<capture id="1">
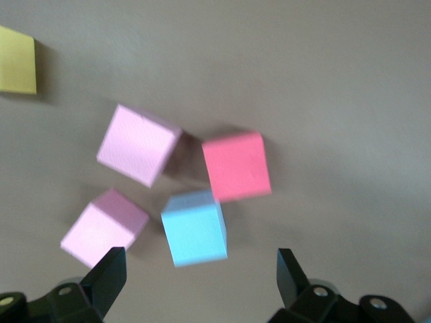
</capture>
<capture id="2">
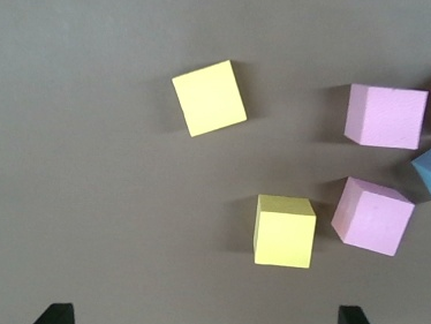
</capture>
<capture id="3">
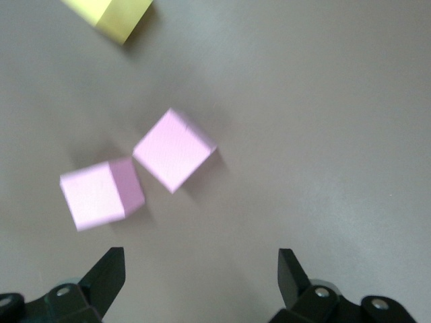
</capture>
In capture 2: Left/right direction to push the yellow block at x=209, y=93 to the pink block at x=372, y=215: right.
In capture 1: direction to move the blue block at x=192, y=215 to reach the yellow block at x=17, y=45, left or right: left
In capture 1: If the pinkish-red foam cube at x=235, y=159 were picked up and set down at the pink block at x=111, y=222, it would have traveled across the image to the left.
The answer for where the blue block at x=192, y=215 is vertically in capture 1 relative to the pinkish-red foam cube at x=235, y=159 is down.
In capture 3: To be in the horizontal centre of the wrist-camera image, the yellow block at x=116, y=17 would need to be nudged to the right.
